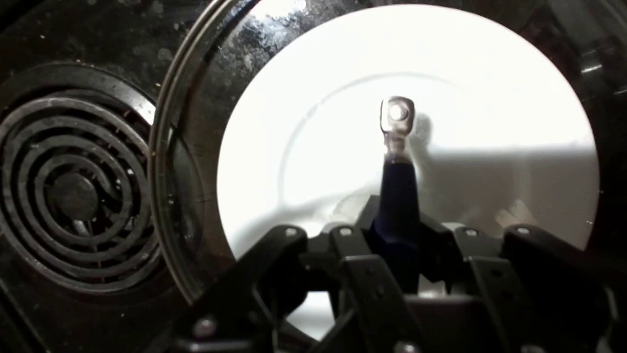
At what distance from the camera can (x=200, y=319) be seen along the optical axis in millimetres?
86

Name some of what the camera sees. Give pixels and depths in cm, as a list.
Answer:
- plate (333, 122): 22.0 cm

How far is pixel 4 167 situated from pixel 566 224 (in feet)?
1.251

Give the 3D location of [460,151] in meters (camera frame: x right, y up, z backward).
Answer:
(0.087, 0.016, -0.216)

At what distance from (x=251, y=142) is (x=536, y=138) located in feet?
0.550

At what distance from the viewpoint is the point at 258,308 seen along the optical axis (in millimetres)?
90

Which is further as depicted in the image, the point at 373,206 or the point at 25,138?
the point at 25,138

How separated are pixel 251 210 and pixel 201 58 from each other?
0.341ft

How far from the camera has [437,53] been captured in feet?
0.656

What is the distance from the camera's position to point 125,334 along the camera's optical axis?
0.986 ft

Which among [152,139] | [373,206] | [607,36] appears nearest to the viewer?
[373,206]

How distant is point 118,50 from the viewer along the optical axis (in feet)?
0.787

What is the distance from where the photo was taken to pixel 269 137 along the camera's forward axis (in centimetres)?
22.4

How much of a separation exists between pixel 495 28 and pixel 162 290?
289mm

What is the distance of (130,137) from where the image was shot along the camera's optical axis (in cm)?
24.2

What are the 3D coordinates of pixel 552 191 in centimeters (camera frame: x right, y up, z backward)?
(14.0, -0.8, -21.2)

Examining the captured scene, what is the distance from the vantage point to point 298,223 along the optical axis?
24.0 centimetres

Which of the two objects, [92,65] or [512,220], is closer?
[512,220]
